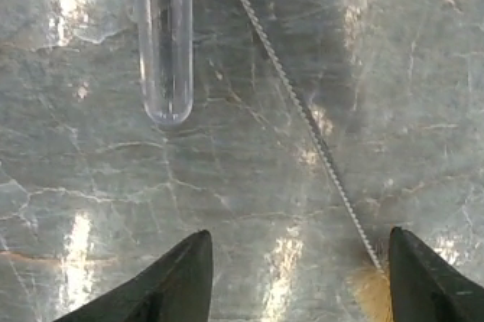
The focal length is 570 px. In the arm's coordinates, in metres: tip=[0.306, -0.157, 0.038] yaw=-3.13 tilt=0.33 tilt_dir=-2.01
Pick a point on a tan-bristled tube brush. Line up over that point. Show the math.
Tan-bristled tube brush: at (373, 280)
Where the gripper would land: (286, 185)
Gap right in the picture ≈ 0.028 m
Gap up in the picture ≈ -0.037 m
Picture right, in the arm's axes = (cos(yaw), sin(yaw)) = (cos(-3.13), sin(-3.13)) = (-1.000, -0.012)
Picture up, in the arm's axes = (-sin(yaw), cos(yaw)) = (0.012, -1.000)
Move = gap right × picture right + gap up × picture up = 0.028 × (-1.000, -0.012) + (-0.037) × (0.012, -1.000) = (-0.028, 0.037) m
Target = tip + move = (0.306, -0.157) + (-0.028, 0.037) = (0.278, -0.120) m
Length of the move = √((-0.028)² + 0.037²) = 0.046 m
Lined up to begin with (within 0.02 m)? 0.046 ≥ 0.02, so no
